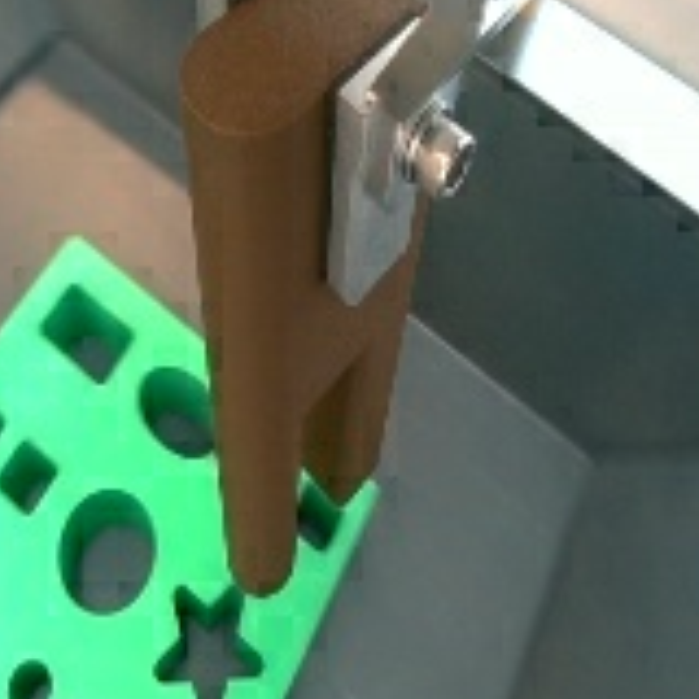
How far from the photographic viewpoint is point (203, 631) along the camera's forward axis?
1.294 feet

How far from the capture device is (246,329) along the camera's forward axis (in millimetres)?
140

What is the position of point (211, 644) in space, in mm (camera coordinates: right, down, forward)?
(-81, 129, 393)

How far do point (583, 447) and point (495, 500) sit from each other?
7.4 centimetres

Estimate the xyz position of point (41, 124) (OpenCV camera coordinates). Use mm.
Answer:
(-243, -133, 513)

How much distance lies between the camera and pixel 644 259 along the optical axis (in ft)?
1.360

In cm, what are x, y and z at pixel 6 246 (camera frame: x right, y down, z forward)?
(-24.8, -5.6, 46.9)

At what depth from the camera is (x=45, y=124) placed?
1.684 feet

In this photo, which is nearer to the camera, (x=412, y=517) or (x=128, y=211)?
(x=412, y=517)

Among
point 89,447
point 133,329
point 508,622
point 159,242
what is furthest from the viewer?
point 159,242

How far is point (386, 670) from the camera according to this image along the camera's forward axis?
416 mm

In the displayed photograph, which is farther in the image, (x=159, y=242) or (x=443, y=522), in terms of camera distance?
(x=159, y=242)

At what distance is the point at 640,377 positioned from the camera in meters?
0.450

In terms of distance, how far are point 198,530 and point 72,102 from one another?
0.305 m

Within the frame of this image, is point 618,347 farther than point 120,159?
No

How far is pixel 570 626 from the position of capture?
1.406ft

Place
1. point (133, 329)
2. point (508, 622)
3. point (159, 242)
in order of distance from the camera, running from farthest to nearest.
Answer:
point (159, 242) > point (508, 622) > point (133, 329)

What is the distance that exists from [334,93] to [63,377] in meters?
0.323

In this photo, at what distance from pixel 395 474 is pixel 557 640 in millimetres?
123

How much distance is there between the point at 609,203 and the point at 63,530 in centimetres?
34.0

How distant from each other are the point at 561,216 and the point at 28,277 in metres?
0.358

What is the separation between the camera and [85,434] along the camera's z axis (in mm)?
381

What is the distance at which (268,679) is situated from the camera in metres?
0.354
